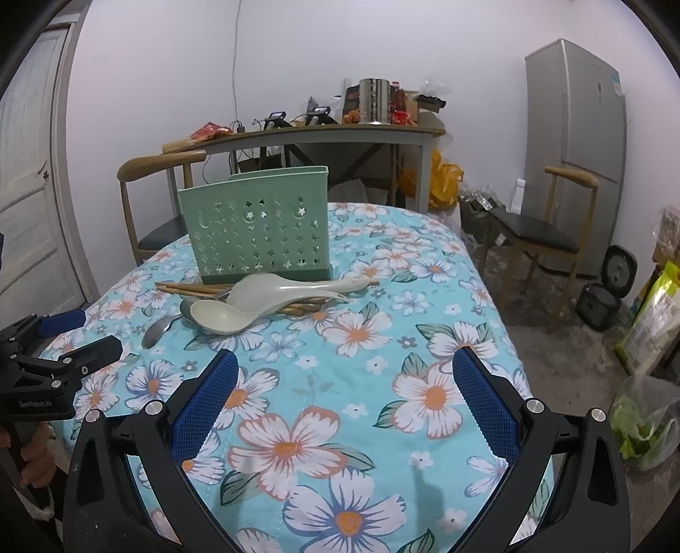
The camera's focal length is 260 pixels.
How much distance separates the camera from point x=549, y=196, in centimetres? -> I'd say 95.0 cm.
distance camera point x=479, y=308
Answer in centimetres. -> That's 27.5 cm.
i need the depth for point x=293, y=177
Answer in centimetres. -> Approximately 26.4 cm.
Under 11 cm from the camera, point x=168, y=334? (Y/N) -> N
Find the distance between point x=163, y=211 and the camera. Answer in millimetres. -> That's 1460 mm.
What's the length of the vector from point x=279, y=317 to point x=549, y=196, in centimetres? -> ~133.6 cm
